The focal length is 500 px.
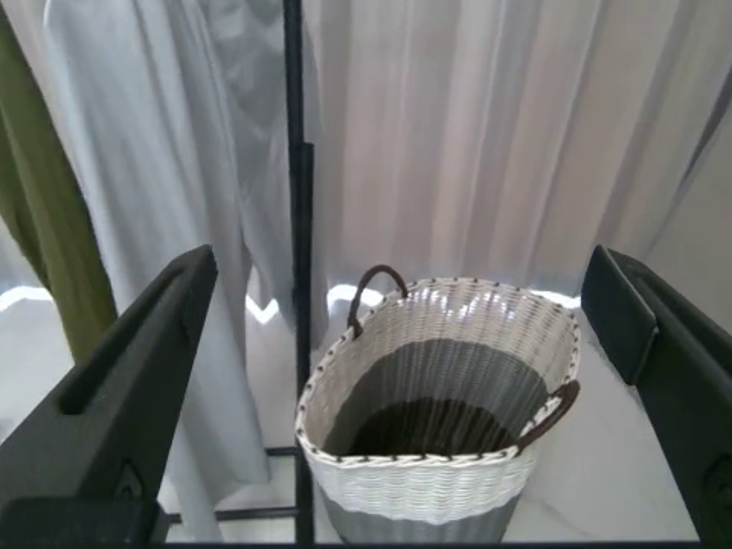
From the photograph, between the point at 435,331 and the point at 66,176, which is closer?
the point at 66,176

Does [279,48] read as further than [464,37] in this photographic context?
No

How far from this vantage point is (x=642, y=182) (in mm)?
1548

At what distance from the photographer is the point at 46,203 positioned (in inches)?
18.28

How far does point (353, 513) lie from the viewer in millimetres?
677

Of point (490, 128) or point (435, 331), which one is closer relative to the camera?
point (435, 331)

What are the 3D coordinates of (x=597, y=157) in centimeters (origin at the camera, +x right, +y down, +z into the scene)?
(70.2, -35.5, 148.7)

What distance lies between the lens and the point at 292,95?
0.632m

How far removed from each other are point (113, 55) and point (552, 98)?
123.7cm

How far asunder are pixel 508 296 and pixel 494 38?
738mm

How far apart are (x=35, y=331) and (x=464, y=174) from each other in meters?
1.291

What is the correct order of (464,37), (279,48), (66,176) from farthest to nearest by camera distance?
(464,37) > (279,48) > (66,176)

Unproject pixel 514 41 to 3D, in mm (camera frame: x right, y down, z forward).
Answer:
(389, -608, 1278)

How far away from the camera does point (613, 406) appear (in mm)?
1282

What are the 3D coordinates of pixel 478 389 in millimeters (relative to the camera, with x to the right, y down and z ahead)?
(237, 242, 1037)

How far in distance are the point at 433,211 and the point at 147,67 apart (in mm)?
1153

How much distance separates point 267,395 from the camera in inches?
49.20

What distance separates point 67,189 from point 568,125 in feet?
4.386

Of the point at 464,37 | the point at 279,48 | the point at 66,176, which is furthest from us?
the point at 464,37

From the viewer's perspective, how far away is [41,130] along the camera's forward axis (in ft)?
1.452

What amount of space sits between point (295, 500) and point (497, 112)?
1.115 metres

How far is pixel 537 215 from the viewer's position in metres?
1.571

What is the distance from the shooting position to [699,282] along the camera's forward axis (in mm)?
1168
